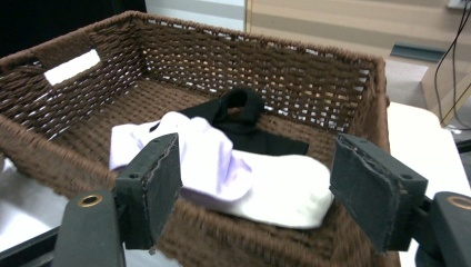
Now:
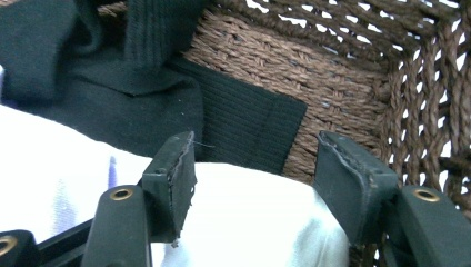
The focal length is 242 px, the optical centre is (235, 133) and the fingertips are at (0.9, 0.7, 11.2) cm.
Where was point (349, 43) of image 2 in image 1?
[326, 125]
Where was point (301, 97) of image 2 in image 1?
[306, 143]
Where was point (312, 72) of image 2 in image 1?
[310, 135]
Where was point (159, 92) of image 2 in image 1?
[247, 133]
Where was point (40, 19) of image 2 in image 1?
[207, 108]
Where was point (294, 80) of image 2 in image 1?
[302, 137]
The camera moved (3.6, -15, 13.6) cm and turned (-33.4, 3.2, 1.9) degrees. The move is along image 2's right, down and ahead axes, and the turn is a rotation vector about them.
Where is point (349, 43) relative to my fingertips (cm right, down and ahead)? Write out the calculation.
Match in image 1: (326, 125)
Lens distortion: small
Without the rotation = (326, 125) rotated by (33.4, -3.2, -1.9) degrees = (326, -40)
Disparity in y = -40 - 43 = -83 px
Pixels from centre = -40 - 133 = -173 px
Depth = (focal length × move down - pixels from centre × move ahead) / disparity = (242 × (-15) - (-173) × 13.6) / (-83) = (-3630 - (-2352.8)) / (-83) = -1277.2 / (-83) = 15.4 cm
Right of the camera = (x - centre x) × depth / focal length = (349 - 235) × 15.4 / 242 = 7.3 cm
Down from the camera = (y - centre y) × depth / focal length = (43 - 133) × 15.4 / 242 = -5.7 cm
Offset = (right, down, depth) - fingertips = (7.3, -5.7, 15.4) - (0.9, 0.7, 11.2) = (6.4, -6.4, 4.2) cm
Between the fingers? no
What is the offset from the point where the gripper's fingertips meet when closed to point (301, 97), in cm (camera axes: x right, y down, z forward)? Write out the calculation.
Match in image 1: (306, 143)
Lens distortion: small
Without the rotation = (306, 143) rotated by (33.4, -3.2, -1.9) degrees = (299, -14)
Disparity in y = -14 - 97 = -111 px
Pixels from centre = -14 - 133 = -147 px
Depth = (focal length × move down - pixels from centre × move ahead) / disparity = (242 × (-15) - (-147) × 13.6) / (-111) = (-3630 - (-1999.2)) / (-111) = -1630.8 / (-111) = 14.7 cm
Right of the camera = (x - centre x) × depth / focal length = (301 - 235) × 14.7 / 242 = 4.0 cm
Down from the camera = (y - centre y) × depth / focal length = (97 - 133) × 14.7 / 242 = -2.2 cm
Offset = (right, down, depth) - fingertips = (4.0, -2.2, 14.7) - (0.9, 0.7, 11.2) = (3.1, -2.9, 3.5) cm
Between the fingers? no
